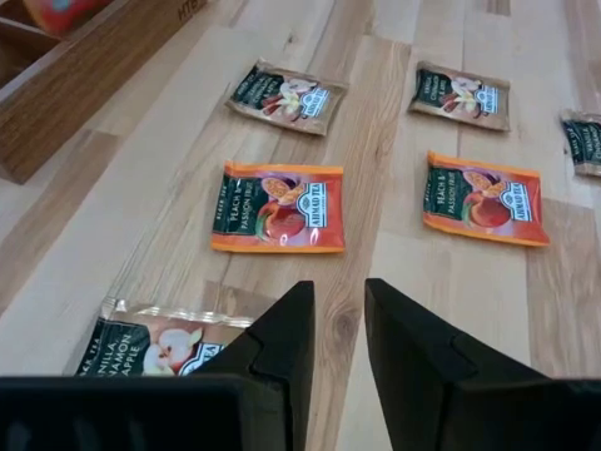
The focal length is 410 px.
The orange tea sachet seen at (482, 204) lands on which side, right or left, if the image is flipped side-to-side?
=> Left.
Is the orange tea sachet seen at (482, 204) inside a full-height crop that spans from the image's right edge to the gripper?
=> Yes.
